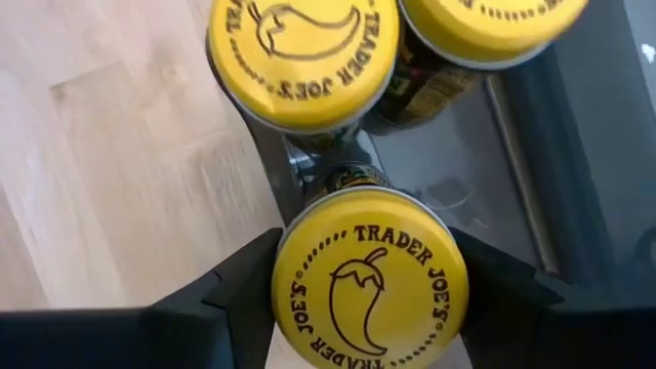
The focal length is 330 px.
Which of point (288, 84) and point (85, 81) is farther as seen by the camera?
point (85, 81)

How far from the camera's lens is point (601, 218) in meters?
0.18

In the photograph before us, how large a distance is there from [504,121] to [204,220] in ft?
0.60

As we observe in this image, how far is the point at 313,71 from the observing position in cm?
7.8

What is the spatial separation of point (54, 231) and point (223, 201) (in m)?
0.10

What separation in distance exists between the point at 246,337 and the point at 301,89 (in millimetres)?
59

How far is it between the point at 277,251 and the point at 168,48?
158 mm

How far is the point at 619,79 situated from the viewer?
0.18 metres

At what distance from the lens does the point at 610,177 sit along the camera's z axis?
0.18m

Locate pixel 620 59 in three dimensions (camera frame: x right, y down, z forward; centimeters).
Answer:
(16.1, -7.0, 18.3)

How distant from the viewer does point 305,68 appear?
0.256ft

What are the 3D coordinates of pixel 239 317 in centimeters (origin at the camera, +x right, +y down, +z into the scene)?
(-2.0, 2.8, 7.1)

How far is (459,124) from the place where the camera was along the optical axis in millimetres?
191

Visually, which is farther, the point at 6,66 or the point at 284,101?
the point at 6,66

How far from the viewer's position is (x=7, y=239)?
0.20 meters

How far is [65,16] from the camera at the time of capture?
190 millimetres

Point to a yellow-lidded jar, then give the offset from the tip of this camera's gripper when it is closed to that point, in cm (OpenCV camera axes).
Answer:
(370, 292), offset (-0.1, 0.7, -3.0)
